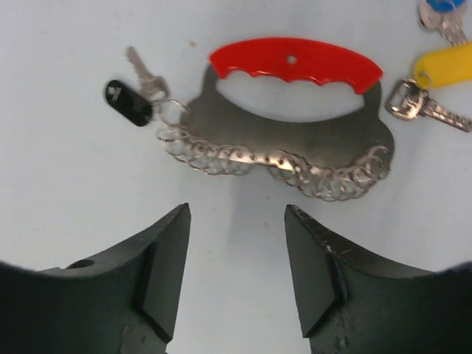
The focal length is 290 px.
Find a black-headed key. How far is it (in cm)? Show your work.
Pixel: (127, 101)
Endpoints: (120, 113), (136, 92)
Size in the image = √((136 − 120)² + (113 − 92)²) = 26 px
Real size ≈ 2.1 cm
Depth = focal length × real size / size in the image = 290 × 2.1 / 26 = 23.4 cm
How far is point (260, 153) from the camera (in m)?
0.21
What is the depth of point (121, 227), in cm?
24.0
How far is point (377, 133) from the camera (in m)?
0.19
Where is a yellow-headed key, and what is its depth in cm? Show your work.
Pixel: (445, 65)
Endpoints: (440, 50), (448, 85)
Size in the image = √((448 − 440)² + (85 − 50)²) = 36 px
Real size ≈ 2.1 cm
Depth = focal length × real size / size in the image = 290 × 2.1 / 36 = 16.9 cm
